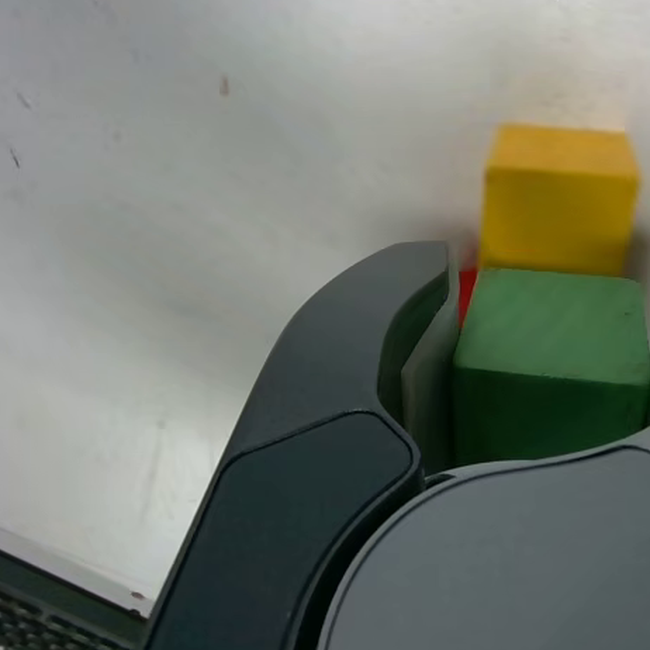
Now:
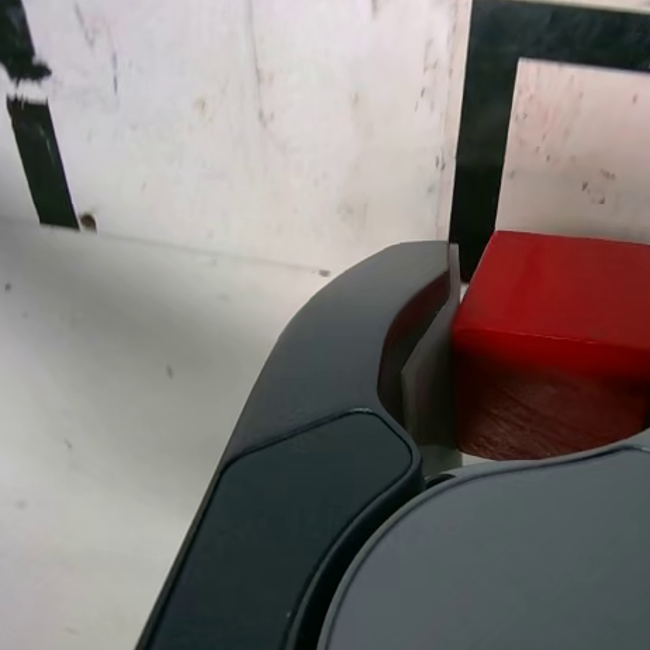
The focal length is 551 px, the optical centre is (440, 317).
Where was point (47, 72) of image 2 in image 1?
out of view
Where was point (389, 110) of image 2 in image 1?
out of view
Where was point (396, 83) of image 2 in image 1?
out of view
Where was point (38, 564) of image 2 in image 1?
out of view
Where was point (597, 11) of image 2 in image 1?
out of view
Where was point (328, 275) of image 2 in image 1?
out of view
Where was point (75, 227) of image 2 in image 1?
out of view
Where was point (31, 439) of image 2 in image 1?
out of view
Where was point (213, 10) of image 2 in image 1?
out of view
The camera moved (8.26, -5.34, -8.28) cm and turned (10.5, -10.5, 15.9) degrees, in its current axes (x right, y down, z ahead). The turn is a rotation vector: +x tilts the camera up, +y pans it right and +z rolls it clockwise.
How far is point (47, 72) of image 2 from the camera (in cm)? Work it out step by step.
Match in image 1: out of view, so can't triangulate
Depth by eye ≈ 21.9 cm
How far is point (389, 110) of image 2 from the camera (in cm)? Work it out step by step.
Match in image 1: out of view, so can't triangulate
Depth by eye ≈ 20.5 cm
